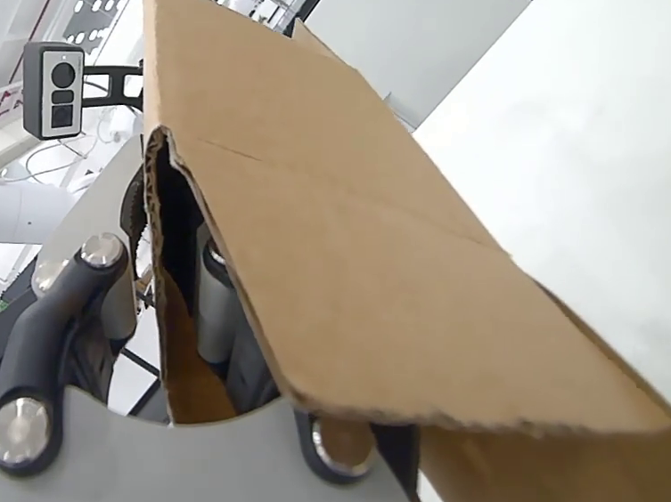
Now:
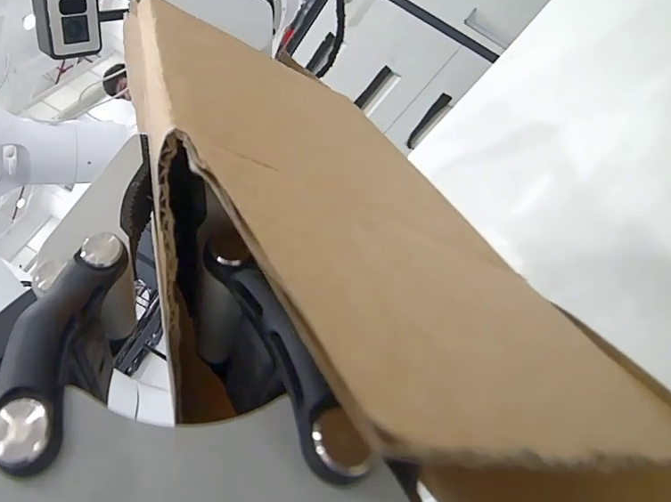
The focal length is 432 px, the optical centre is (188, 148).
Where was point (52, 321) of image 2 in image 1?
on the gripper
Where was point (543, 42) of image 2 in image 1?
[446, 126]
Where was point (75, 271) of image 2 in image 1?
on the gripper
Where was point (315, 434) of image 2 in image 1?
on the gripper
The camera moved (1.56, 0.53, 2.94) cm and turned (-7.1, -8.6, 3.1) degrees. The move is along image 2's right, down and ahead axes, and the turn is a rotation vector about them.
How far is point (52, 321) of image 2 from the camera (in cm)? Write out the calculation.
Same point in image 1: it moves with the camera, so can't triangulate
Depth ≈ 7.4 cm
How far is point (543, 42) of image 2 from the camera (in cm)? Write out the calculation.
Same point in image 1: (446, 126)
Lens distortion: too large to triangulate
Depth ≈ 46.7 cm
